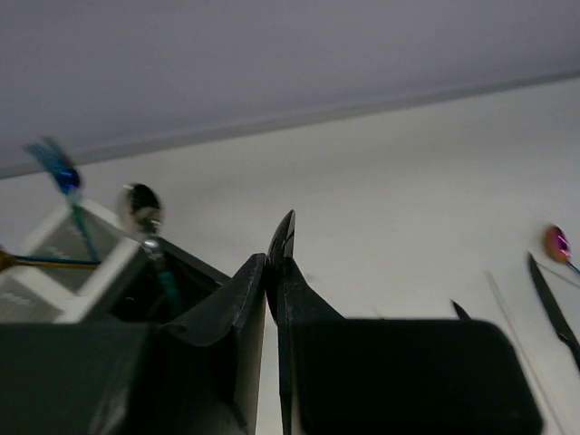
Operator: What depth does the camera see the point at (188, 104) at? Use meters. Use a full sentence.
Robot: In camera coordinates, the point at (188, 104) has a depth of 0.543m.
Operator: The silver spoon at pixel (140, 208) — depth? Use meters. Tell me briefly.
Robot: The depth of the silver spoon at pixel (140, 208) is 0.314m.
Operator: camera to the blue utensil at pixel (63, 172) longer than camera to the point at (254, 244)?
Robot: no
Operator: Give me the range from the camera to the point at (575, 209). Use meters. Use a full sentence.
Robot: The point at (575, 209) has a depth from the camera of 0.526m.
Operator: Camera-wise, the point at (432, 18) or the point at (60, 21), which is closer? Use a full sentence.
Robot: Looking at the point at (432, 18) and the point at (60, 21), what sits nearer the lens is the point at (60, 21).
